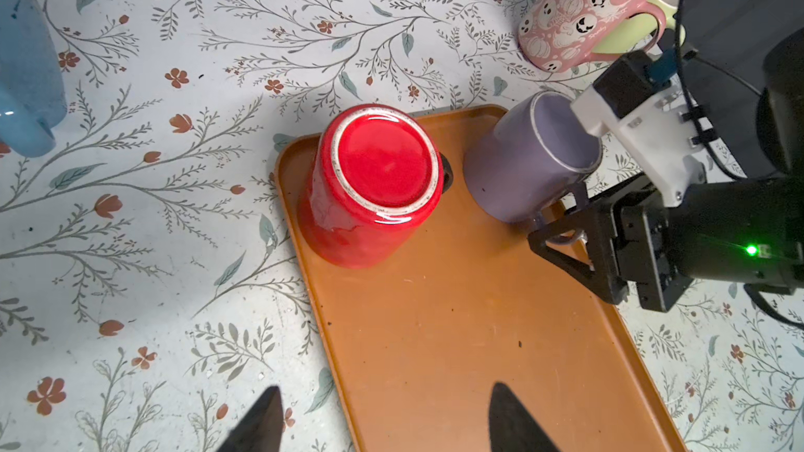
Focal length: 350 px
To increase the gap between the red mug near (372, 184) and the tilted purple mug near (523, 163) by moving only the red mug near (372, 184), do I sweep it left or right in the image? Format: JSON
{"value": "left"}
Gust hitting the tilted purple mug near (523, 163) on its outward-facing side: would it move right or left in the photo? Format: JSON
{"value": "left"}
